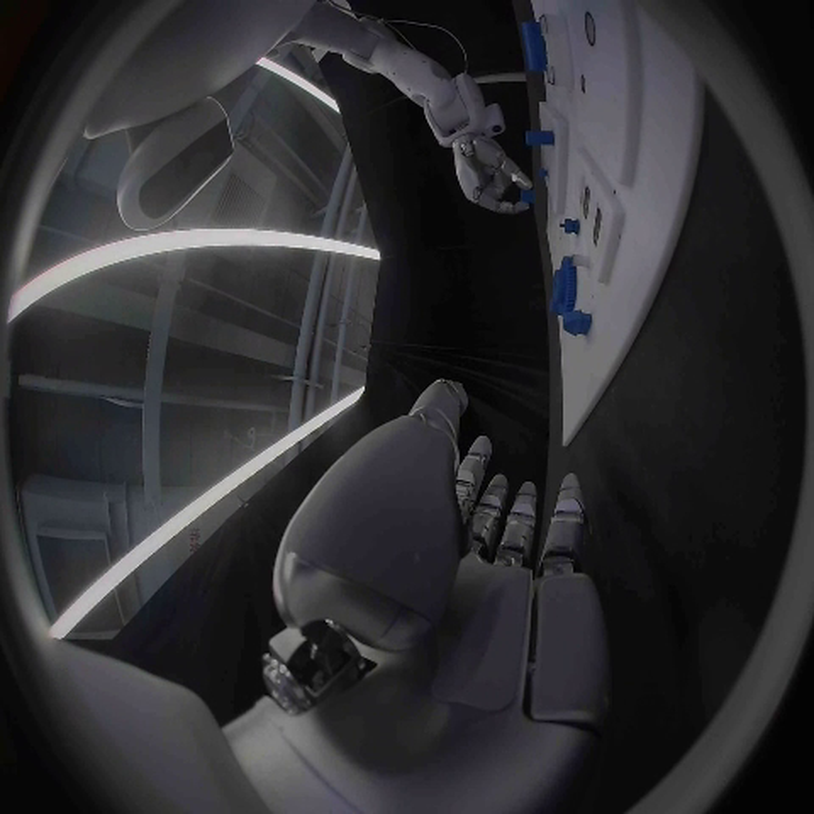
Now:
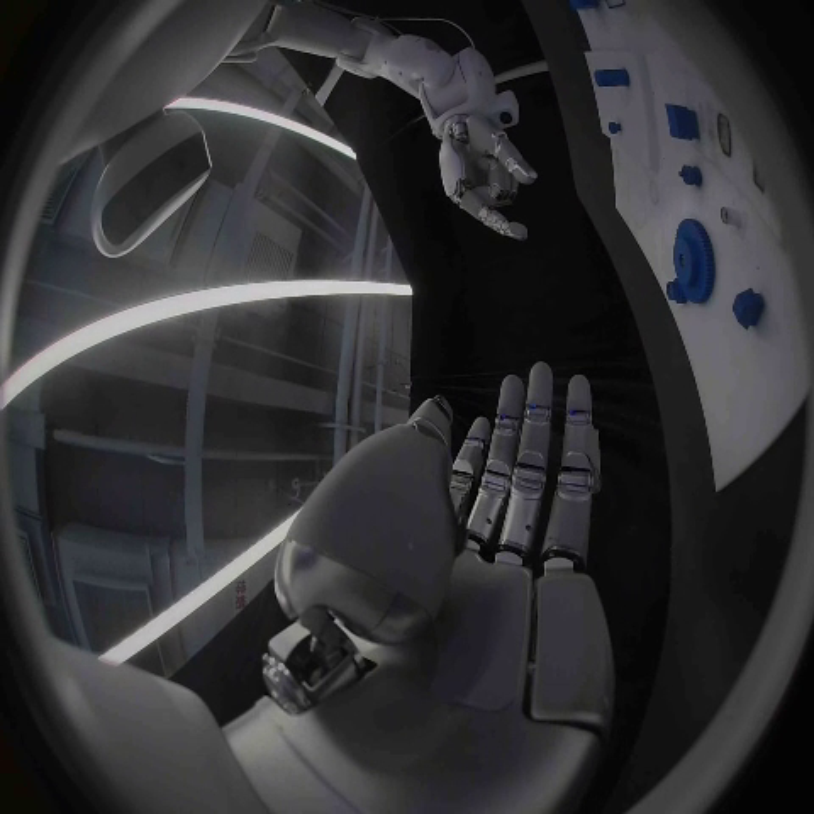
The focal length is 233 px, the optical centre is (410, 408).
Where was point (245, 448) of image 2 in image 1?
[203, 394]
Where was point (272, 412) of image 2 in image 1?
[231, 360]
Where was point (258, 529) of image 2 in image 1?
[212, 478]
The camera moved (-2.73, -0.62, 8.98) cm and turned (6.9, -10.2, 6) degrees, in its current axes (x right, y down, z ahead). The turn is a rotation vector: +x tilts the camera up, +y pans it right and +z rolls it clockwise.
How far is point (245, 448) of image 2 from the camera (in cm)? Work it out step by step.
In image 1: (203, 394)
Lens distortion: too large to triangulate
Depth ≈ 182.9 cm
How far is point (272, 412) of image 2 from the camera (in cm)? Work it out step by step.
In image 1: (231, 360)
Lens distortion: too large to triangulate
Depth ≈ 206.9 cm
